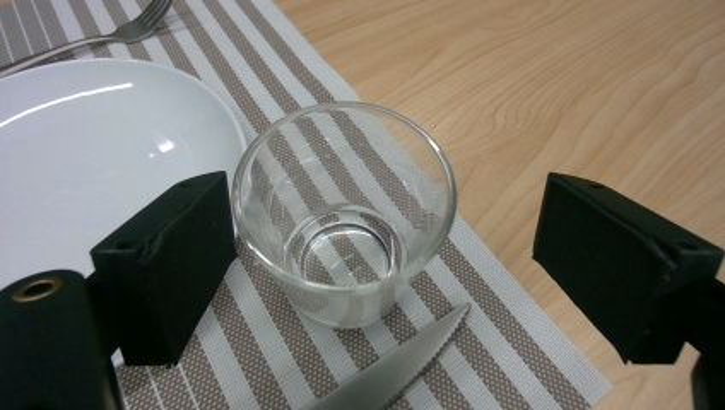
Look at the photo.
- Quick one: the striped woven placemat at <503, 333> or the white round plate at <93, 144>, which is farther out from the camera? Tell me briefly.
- The white round plate is more distant.
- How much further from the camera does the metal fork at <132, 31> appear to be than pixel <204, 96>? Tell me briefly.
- Something like 4.6 cm.
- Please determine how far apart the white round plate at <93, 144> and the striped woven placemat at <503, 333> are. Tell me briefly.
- Approximately 26.1 cm.
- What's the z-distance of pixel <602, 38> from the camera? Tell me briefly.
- Depth: 29.6 cm.
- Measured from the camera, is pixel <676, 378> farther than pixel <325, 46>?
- no
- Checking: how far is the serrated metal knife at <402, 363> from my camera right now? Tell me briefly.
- The camera is 17.1 cm from the serrated metal knife at <402, 363>.
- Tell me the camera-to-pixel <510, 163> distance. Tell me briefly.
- Depth: 23.5 cm.
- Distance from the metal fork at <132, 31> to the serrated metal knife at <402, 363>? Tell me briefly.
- It's about 29.9 cm.
